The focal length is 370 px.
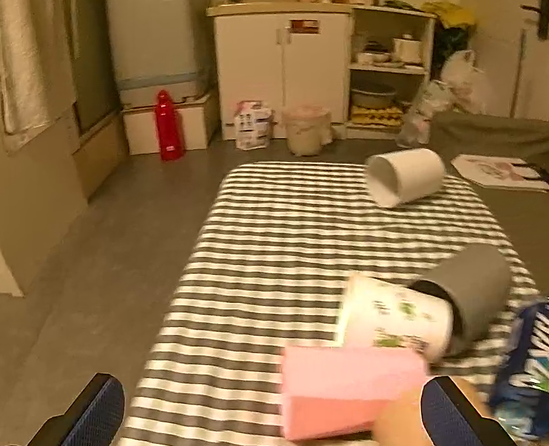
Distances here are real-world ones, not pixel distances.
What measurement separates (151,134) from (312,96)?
92.2cm

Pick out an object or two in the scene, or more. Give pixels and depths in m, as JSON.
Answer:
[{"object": "pink block", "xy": [346, 392], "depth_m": 0.203}, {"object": "blue snack bag", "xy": [537, 368], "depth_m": 0.192}, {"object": "white printed cup", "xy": [398, 319], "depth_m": 0.251}, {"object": "striped table", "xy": [261, 246], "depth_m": 0.422}, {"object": "small fridge", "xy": [155, 34], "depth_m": 1.717}, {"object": "red bottle", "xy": [168, 125], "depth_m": 1.888}]

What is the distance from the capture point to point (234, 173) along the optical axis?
59.0 centimetres

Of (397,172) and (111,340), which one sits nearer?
(397,172)

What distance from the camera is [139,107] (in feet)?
6.38

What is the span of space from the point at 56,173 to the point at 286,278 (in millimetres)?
1340

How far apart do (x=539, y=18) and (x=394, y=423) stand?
1.84 m

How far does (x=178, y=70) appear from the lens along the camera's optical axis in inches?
72.35

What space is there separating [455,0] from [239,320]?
256.3 cm

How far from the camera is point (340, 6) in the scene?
5.683ft

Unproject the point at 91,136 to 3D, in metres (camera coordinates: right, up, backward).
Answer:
(-0.901, 0.455, -1.671)

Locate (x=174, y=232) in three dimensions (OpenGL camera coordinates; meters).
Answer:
(-0.377, -0.030, -1.378)

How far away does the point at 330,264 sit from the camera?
39.2 cm

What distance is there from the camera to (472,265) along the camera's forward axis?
0.932 ft

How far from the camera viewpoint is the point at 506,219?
2.783 feet

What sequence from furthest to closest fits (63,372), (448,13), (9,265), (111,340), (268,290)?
1. (448,13)
2. (9,265)
3. (111,340)
4. (63,372)
5. (268,290)

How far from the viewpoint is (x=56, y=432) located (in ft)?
0.22

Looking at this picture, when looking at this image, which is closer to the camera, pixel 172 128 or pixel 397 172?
pixel 397 172
